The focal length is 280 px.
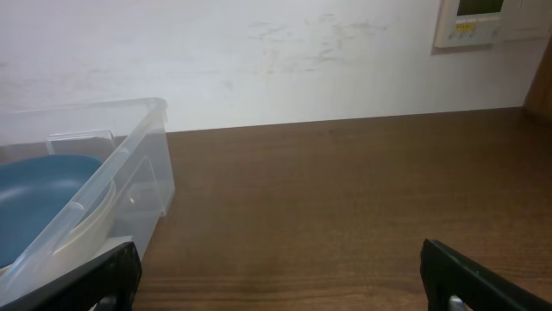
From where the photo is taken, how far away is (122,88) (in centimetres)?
58.9

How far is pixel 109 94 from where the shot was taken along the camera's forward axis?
1.953 feet

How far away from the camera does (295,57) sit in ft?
1.840

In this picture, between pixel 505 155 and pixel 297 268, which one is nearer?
pixel 297 268

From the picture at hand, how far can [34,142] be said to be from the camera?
1.286 ft

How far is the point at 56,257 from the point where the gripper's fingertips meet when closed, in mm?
156

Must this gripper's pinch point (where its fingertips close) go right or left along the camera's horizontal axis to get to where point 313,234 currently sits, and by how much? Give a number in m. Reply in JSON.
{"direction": "right", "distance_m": 0.048}

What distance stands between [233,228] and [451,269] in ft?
0.975

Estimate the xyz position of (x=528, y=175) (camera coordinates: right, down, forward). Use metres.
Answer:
(0.366, 0.030, 0.398)

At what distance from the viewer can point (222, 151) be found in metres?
0.533

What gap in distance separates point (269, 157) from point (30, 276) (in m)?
0.373

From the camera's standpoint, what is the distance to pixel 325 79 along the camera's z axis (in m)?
0.582

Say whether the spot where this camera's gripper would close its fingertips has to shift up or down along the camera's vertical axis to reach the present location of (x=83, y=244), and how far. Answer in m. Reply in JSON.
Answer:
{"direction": "down", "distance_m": 0.030}

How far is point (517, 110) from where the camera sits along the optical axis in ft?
1.973

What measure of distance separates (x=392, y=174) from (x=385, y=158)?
0.166 feet

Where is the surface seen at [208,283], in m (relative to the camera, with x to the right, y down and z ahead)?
(-0.066, 0.131, 0.284)

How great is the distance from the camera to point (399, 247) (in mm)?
306

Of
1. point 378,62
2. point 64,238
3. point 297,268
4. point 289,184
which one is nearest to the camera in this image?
point 64,238

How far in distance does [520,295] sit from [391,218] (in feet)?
0.996

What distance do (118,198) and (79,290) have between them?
0.699 feet

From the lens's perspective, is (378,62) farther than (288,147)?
Yes

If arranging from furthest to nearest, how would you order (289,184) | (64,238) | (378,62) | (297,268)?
1. (378,62)
2. (289,184)
3. (297,268)
4. (64,238)

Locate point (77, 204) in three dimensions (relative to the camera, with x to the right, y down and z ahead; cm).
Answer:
(-13.6, 3.4, 19.2)

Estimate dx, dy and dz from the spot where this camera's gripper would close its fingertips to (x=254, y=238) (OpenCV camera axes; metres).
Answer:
(-0.023, 0.064, 0.240)

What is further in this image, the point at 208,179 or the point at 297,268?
the point at 208,179

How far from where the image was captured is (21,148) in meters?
0.395

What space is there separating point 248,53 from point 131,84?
0.843ft
